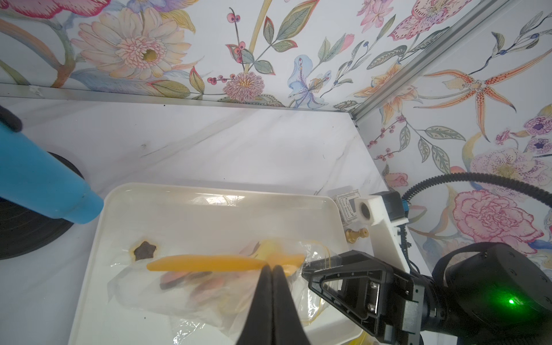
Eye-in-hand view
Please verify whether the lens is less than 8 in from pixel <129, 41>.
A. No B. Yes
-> A.
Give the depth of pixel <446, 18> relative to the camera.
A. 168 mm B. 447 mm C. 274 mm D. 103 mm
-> B.
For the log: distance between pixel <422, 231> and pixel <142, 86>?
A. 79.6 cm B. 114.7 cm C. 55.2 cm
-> A.
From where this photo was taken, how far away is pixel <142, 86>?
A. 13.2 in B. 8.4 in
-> A.
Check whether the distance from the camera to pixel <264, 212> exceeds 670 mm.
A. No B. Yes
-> A.
